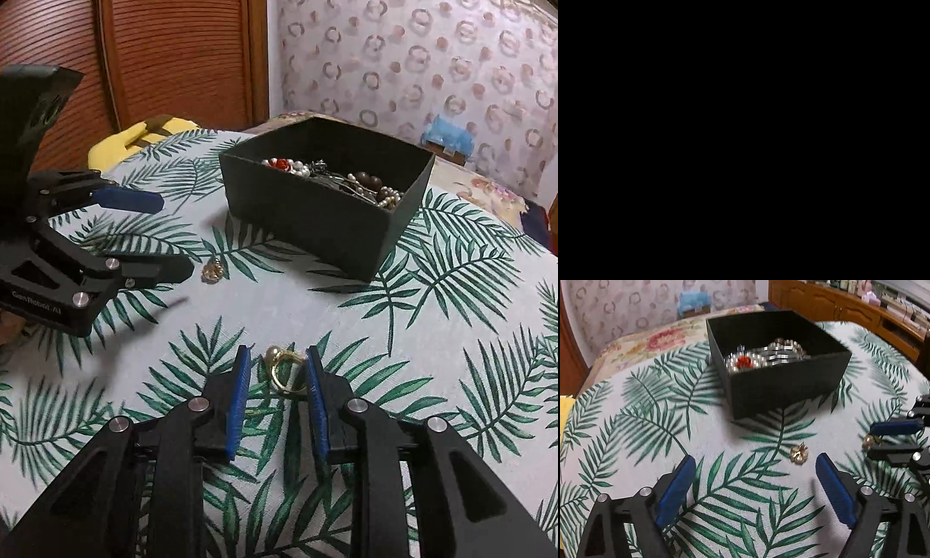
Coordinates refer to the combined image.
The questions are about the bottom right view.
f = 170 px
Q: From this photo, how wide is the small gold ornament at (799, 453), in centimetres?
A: 1.7 cm.
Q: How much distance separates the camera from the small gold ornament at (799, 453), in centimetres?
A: 13.8 cm.
